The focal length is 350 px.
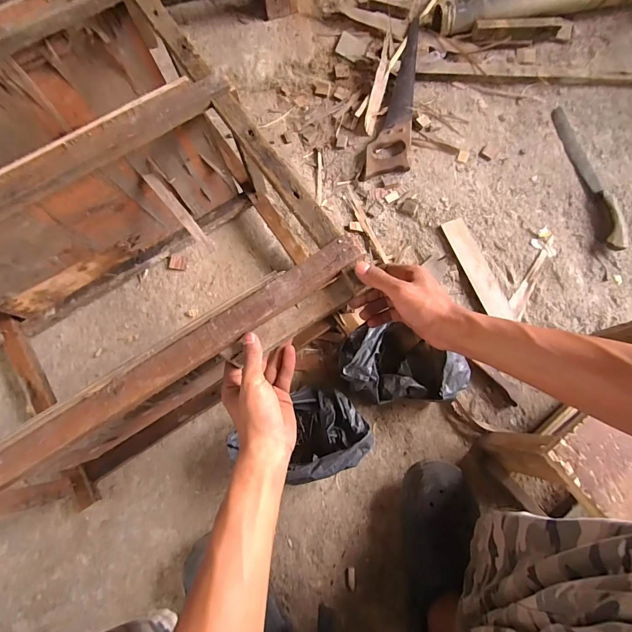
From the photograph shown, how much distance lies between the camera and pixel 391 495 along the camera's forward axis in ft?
1.901

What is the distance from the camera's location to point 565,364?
0.968 ft

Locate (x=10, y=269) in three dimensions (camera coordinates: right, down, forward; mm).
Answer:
(-472, -72, 565)

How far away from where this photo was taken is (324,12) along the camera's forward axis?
2.707ft

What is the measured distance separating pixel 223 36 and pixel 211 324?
0.791 metres

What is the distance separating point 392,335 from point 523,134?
1.854 feet

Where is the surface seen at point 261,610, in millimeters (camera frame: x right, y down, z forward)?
(-45, 250, 301)

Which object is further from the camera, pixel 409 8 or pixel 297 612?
pixel 409 8

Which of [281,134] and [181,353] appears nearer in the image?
[181,353]

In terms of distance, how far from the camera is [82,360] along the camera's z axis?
2.191 ft

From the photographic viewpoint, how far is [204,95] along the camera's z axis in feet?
1.542

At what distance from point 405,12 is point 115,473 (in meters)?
1.155

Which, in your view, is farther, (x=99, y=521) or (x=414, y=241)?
(x=414, y=241)

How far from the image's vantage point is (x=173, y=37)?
51.1 cm

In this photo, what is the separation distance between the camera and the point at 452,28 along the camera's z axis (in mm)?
794

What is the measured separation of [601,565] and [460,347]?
0.696 feet

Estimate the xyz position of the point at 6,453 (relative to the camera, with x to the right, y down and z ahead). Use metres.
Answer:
(-0.309, 0.138, 0.366)

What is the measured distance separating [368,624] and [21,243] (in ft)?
2.546

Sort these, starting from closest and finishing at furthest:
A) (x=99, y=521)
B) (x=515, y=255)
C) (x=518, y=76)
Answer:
1. (x=99, y=521)
2. (x=515, y=255)
3. (x=518, y=76)

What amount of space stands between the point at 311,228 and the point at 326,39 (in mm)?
671

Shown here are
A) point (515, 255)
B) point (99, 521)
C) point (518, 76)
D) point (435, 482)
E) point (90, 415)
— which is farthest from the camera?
point (518, 76)

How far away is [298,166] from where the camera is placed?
760mm

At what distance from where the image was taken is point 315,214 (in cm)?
42.2
